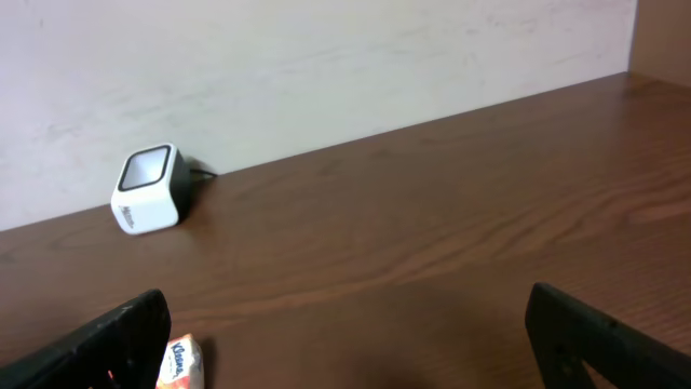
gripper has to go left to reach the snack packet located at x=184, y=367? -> yes
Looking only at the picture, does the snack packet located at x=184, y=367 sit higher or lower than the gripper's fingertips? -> In the picture, the snack packet located at x=184, y=367 appears lower than the gripper's fingertips.
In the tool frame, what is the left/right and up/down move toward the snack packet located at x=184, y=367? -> It's 0.117 m left and 0.153 m down in the gripper's frame.
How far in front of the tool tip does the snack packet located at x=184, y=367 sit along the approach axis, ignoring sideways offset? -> Close to 0.107 m.
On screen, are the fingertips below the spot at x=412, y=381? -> No.
